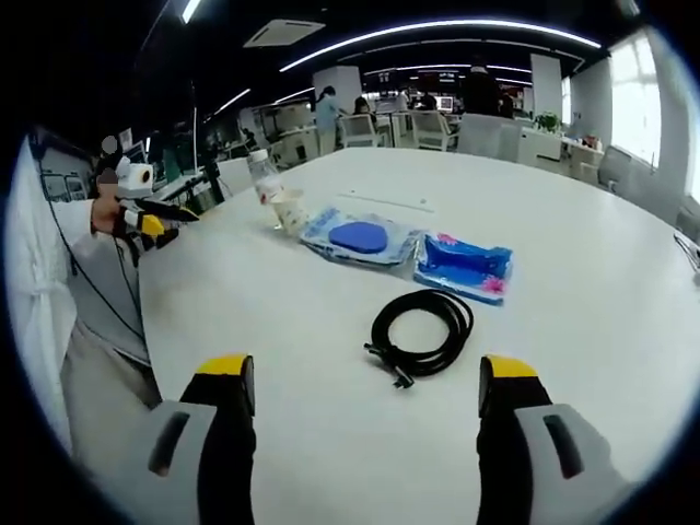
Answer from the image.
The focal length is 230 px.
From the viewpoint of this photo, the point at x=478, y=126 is 124.0 centimeters away.
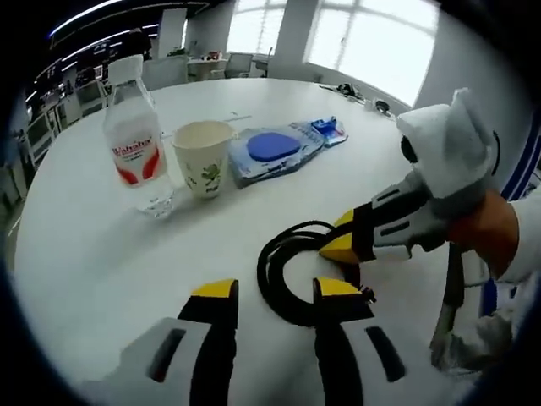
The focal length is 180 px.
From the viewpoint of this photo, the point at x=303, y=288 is 16.0 centimeters away.
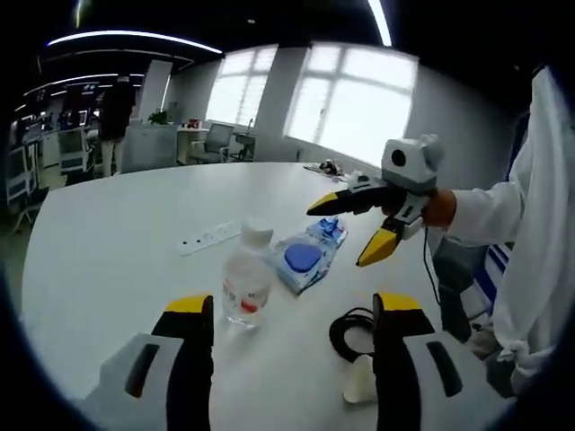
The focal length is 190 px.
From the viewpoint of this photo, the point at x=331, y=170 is 168.6 centimeters away.
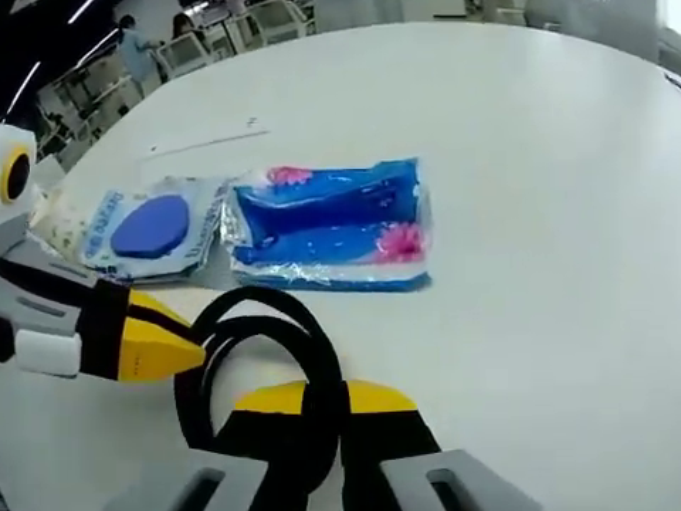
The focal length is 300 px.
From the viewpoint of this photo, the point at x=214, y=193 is 23.4 centimeters away.
